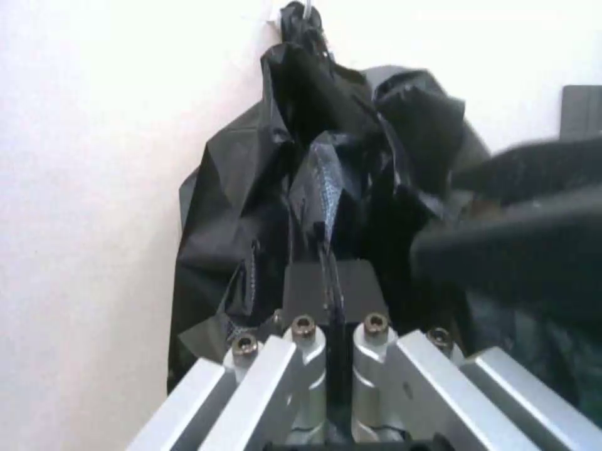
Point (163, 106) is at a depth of 26.4cm.
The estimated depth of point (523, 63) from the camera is 42.6cm.
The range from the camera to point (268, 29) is 29.0cm.
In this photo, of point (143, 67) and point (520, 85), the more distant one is point (520, 85).
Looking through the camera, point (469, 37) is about 38.4cm away.
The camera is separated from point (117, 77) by 24.8cm.
